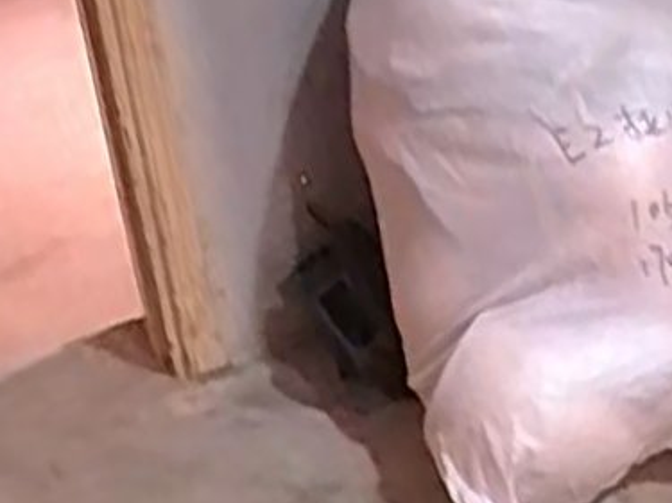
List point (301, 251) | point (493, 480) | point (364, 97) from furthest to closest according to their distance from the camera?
point (301, 251), point (364, 97), point (493, 480)

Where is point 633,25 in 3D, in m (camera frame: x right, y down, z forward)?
(0.354, -0.269, 1.582)

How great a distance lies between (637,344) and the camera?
152.9 centimetres

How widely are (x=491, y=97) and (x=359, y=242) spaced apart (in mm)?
504

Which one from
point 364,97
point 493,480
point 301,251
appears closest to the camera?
point 493,480

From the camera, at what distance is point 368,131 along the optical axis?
1.83m

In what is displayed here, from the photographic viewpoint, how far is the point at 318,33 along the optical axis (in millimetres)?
2077

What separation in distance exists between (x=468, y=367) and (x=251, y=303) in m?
0.71

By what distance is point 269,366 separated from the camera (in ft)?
7.26

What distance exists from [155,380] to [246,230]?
11.25 inches

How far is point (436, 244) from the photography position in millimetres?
1697

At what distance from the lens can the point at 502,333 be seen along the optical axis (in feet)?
5.11

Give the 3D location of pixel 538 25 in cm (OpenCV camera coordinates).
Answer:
(23.2, -25.9, 153.0)

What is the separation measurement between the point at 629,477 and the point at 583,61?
49.1 cm

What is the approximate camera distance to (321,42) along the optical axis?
81.75 inches

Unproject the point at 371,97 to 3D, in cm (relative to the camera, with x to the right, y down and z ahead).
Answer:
(4.8, -20.7, 181.4)

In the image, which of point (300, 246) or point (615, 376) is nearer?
point (615, 376)

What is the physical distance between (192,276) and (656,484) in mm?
929

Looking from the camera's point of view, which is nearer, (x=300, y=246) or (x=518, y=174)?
(x=518, y=174)

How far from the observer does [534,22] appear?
1539 millimetres

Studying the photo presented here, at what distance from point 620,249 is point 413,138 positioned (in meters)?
0.35

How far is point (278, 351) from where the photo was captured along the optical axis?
218.4cm

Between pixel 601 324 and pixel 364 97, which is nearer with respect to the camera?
pixel 601 324
